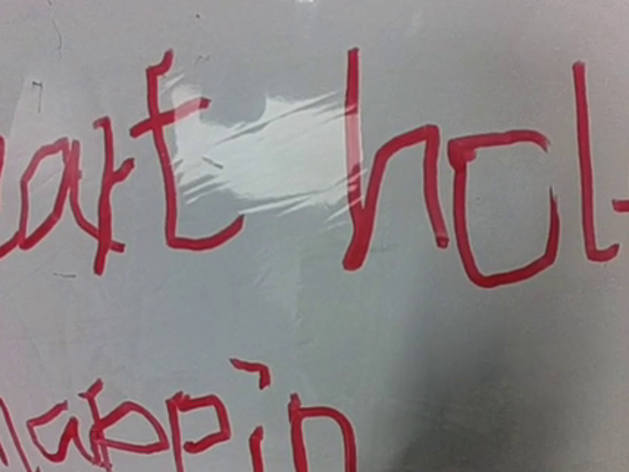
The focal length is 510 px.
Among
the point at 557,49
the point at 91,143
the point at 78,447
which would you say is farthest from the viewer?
the point at 78,447

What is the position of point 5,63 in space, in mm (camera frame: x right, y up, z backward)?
(-88, 50, -121)

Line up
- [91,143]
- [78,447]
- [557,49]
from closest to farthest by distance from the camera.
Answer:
1. [557,49]
2. [91,143]
3. [78,447]

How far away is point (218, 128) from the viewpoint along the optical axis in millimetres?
115

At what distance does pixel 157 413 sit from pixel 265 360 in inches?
1.53

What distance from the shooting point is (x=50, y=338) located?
0.446ft

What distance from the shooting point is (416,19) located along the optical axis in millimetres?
102

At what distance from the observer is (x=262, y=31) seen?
0.356 ft

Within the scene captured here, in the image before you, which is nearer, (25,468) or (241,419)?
(241,419)

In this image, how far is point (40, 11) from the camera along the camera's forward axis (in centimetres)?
11.6

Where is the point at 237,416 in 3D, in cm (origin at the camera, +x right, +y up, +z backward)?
(-2.1, -4.8, -13.0)

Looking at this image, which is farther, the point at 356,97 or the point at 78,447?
the point at 78,447

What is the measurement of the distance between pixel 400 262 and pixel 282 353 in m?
0.037

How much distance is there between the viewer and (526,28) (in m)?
0.098

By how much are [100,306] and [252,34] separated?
0.081m

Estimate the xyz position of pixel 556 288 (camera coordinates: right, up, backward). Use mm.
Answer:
(56, -12, -108)

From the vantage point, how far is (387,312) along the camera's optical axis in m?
0.117

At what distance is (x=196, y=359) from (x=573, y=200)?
10.1cm

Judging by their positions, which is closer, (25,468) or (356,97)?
(356,97)

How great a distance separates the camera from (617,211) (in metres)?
0.102

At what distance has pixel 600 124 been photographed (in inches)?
3.92

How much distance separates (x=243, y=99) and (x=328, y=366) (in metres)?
0.067
